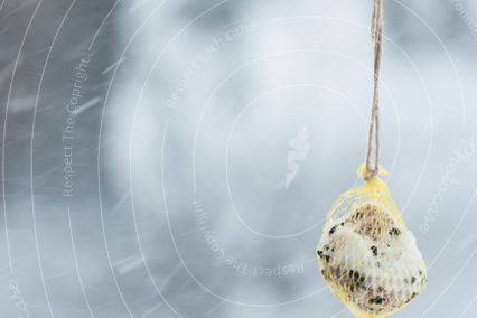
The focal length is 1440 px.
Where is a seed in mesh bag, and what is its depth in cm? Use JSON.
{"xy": [372, 262], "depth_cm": 86.5}
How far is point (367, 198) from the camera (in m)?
0.892
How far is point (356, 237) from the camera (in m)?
0.874
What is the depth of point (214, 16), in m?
1.285
